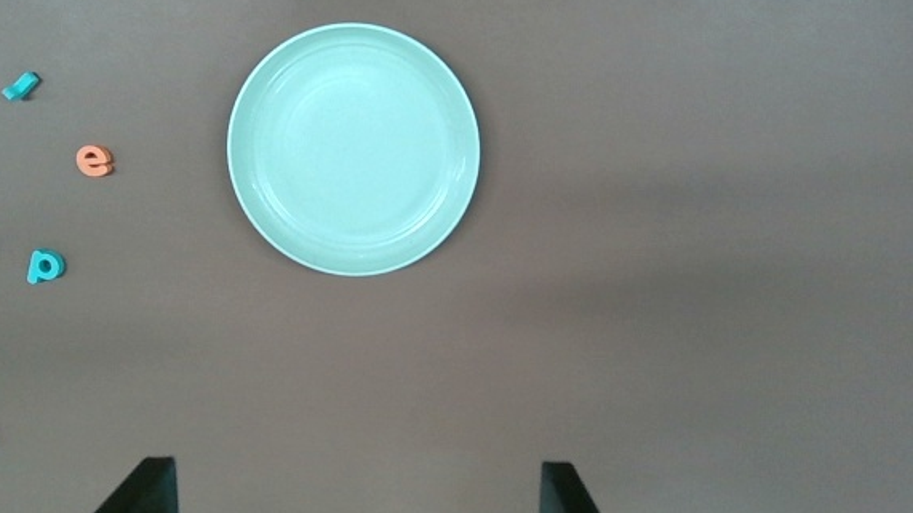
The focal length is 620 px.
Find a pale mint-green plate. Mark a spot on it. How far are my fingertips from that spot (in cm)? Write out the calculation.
Where the fingertips would meet: pixel (364, 475), depth ~ 16.4 cm
Pale mint-green plate: pixel (354, 136), depth ~ 50.3 cm
Ahead = object depth - fingertip depth = 50.3 - 16.4 = 33.9 cm
Right of the fingertips ~ -3.1 cm
Down from the fingertips ~ -15.2 cm
Straight-line distance = sqrt(ahead**2 + right**2 + down**2) = sqrt(33.9**2 + (-3.1)**2 + (-15.2)**2) = 37.3 cm
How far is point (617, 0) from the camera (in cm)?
48.1
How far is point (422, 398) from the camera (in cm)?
57.7
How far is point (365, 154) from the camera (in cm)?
50.8
